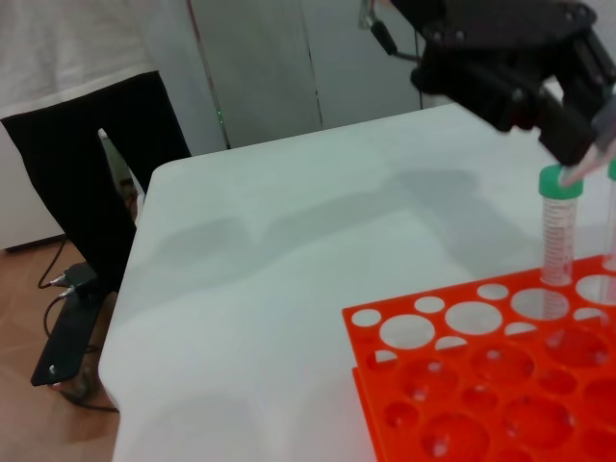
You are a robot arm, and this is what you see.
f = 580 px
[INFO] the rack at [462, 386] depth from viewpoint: 25.1 centimetres
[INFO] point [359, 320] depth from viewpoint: 30.4 centimetres
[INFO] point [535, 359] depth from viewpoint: 25.8 centimetres
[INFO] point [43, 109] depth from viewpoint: 115.1 centimetres
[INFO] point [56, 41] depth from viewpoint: 111.0 centimetres
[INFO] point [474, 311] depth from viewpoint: 30.8 centimetres
